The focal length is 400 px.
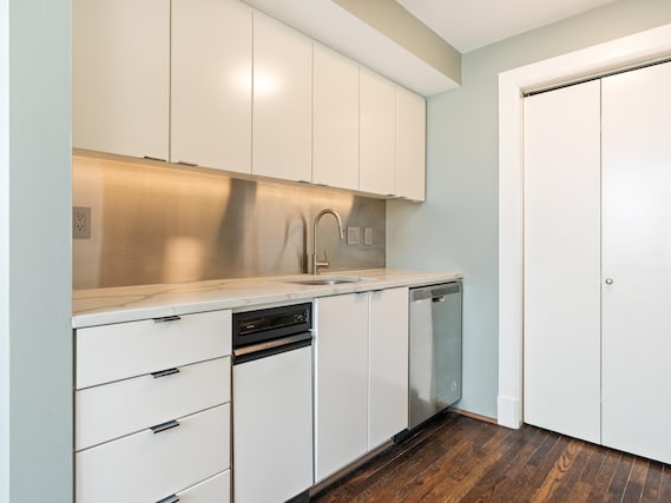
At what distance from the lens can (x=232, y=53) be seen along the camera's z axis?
67.5 inches

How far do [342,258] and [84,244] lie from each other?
5.17 feet

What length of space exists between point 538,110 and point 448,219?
2.87 feet

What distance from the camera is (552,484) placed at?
186 centimetres

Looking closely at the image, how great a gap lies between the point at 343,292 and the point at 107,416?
1013 millimetres

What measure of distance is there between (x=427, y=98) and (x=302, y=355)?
2.15 meters

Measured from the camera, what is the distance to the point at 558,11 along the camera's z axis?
2.21m

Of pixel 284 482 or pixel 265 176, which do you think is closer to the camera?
pixel 284 482

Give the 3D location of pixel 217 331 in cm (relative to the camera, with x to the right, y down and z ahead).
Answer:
(-40, 28, 139)

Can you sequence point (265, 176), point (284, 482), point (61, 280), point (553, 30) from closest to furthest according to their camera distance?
1. point (61, 280)
2. point (284, 482)
3. point (265, 176)
4. point (553, 30)

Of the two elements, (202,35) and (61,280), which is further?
(202,35)

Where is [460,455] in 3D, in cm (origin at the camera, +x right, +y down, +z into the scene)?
(68, 111, 215)

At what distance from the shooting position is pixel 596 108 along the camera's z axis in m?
2.22

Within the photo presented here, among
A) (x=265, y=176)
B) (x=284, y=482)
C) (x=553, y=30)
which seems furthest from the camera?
(x=553, y=30)

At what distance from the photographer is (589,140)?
2.24 meters

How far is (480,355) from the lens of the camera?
104 inches

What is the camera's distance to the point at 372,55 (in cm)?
229

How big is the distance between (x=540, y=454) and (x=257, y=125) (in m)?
2.26

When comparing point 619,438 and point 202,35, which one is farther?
point 619,438

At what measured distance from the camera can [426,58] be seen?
238 centimetres

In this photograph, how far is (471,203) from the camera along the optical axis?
2.67 m

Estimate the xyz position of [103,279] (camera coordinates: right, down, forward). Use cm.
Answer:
(-97, 12, 171)

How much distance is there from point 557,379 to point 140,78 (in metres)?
2.65
